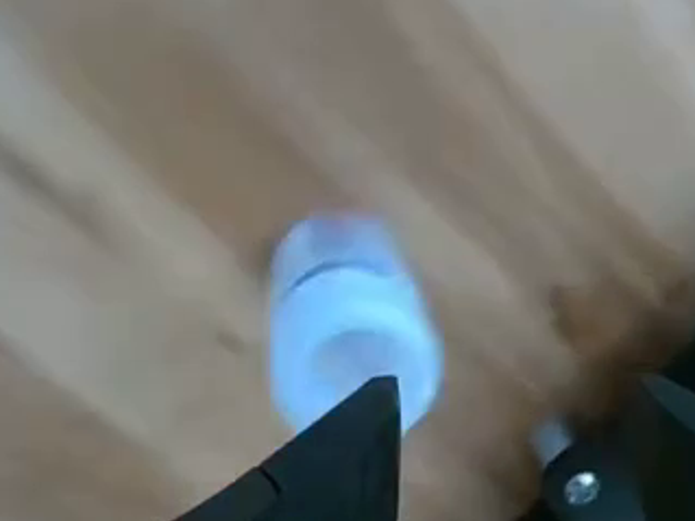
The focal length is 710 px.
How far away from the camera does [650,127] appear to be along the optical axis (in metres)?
0.184

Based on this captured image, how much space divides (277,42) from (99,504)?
0.437ft

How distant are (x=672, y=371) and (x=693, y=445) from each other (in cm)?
12.2

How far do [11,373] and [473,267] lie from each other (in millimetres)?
121

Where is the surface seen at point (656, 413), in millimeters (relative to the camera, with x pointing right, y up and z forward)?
(40, -20, 87)

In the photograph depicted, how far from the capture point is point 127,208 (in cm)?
18.1

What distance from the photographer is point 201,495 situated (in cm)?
20.7

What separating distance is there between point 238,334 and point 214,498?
0.124 meters

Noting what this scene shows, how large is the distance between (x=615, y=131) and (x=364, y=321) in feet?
0.318

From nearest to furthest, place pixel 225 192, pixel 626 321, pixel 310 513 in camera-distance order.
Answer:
pixel 310 513
pixel 225 192
pixel 626 321

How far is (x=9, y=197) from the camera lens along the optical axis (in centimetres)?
17.8

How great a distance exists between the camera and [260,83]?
0.174 metres

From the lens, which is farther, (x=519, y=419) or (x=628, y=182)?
(x=519, y=419)

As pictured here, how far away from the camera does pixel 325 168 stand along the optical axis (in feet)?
0.594

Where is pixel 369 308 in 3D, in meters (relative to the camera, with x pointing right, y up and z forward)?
(0.005, -0.009, 0.134)

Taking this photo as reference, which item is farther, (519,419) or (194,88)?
(519,419)

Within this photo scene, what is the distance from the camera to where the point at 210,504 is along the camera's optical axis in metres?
0.069

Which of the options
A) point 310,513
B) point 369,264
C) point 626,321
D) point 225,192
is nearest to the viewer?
point 310,513

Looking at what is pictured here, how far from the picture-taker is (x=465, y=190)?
0.185m

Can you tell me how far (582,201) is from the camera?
0.619ft

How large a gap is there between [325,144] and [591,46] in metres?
0.073

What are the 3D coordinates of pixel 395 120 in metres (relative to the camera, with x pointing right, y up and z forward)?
(0.013, 0.035, 0.179)
